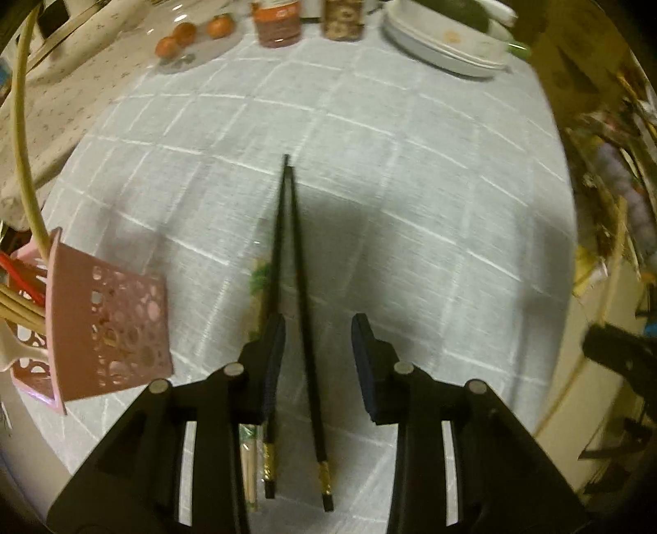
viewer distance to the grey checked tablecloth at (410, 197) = 6.6 inches
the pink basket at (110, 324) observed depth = 3.6 inches
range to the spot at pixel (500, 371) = 5.3 inches
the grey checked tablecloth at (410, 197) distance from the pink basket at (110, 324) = 7.9 inches
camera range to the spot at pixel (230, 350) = 5.7 inches
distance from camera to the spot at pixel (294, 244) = 6.3 inches
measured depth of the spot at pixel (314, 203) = 6.6 inches
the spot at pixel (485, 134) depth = 7.2 inches
